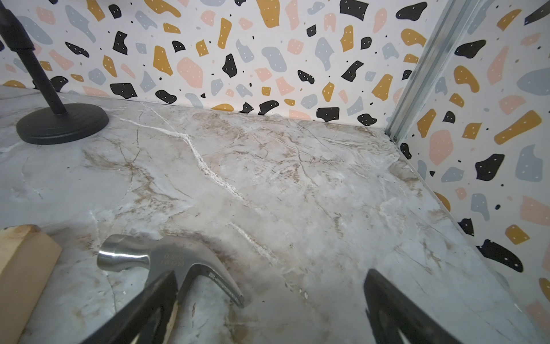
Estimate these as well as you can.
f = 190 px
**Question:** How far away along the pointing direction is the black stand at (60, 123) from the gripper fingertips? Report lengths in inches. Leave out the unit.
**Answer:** 9.5

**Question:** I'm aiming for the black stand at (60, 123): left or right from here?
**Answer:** left

